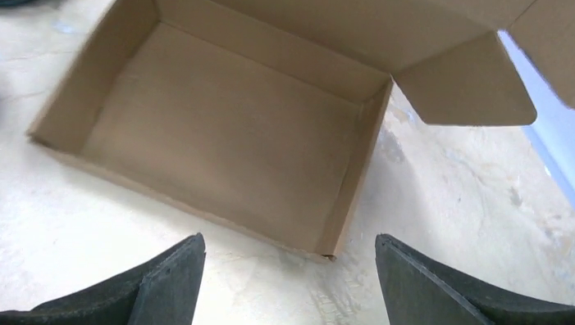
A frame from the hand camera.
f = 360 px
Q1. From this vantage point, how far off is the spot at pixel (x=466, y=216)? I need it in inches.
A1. 15.5in

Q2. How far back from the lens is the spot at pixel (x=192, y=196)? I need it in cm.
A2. 34.0cm

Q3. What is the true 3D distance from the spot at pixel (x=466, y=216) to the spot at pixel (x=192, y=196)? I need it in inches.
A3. 11.7in

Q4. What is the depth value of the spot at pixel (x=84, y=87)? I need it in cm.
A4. 31.3cm

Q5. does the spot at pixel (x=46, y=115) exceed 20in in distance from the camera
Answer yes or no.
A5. no

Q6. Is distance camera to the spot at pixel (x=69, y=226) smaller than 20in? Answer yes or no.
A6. yes

